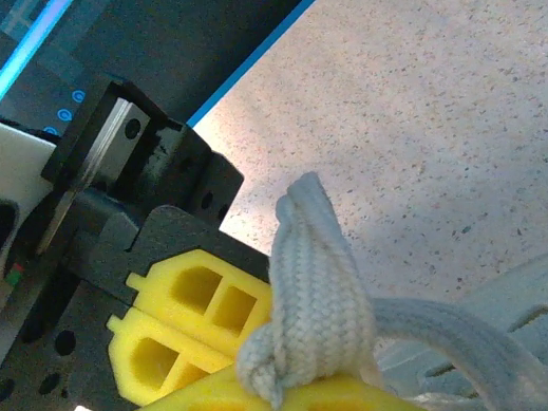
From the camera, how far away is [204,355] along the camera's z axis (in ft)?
0.305

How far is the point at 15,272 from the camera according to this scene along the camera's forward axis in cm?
11.0

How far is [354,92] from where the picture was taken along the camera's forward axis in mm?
366

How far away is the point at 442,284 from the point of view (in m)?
0.221

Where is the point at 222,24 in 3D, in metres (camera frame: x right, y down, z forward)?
(-0.071, -0.249, 0.579)

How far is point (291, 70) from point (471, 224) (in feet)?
0.984

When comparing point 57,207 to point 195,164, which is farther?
point 195,164

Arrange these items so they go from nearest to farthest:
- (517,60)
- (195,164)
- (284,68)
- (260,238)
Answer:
(195,164)
(517,60)
(260,238)
(284,68)

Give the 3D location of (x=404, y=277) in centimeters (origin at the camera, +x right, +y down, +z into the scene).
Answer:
(7.6, 4.2, 23.9)

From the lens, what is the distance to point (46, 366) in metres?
0.108

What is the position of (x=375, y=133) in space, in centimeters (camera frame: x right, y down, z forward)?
(7.8, -5.5, 32.0)

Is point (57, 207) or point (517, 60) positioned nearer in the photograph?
point (57, 207)

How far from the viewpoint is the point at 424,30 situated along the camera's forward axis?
0.344 metres

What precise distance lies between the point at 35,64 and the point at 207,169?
1.735 ft

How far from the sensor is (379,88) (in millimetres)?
345

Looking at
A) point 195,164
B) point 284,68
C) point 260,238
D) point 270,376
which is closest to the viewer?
point 270,376

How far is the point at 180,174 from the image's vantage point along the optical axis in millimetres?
132

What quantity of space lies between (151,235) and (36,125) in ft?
1.959

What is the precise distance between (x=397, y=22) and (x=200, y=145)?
31.0 centimetres

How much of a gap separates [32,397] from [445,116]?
275 mm

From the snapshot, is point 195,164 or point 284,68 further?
point 284,68

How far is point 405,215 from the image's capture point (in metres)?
0.261

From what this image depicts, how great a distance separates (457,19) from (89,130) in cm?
30.9
